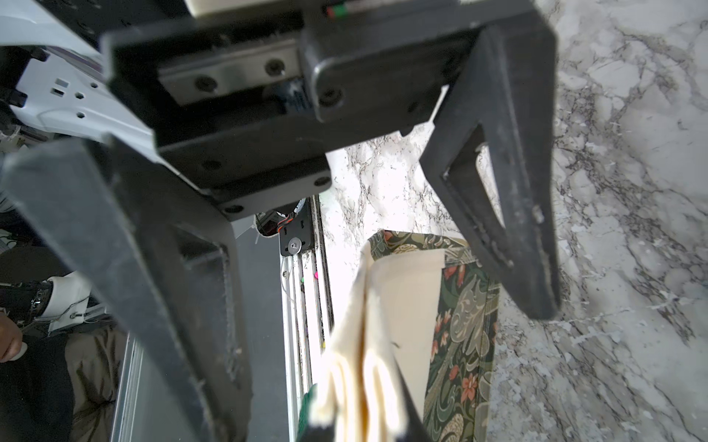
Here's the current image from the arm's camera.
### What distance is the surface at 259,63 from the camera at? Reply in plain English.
Looks like 61 mm.

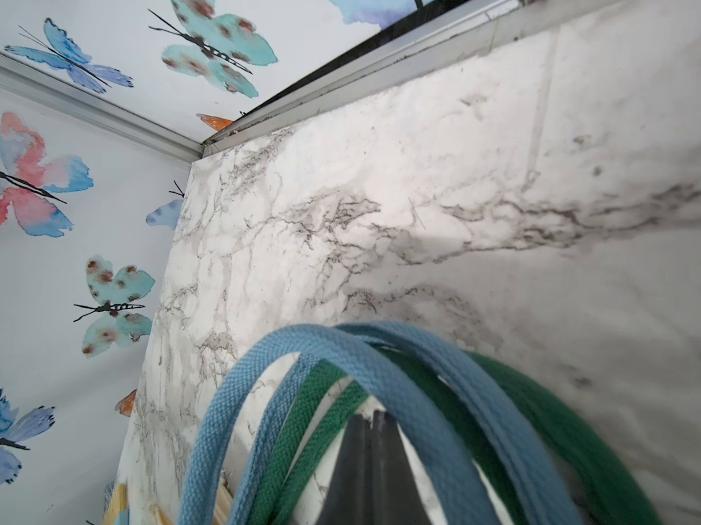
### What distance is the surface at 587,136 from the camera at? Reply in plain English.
Looks like 103 mm.

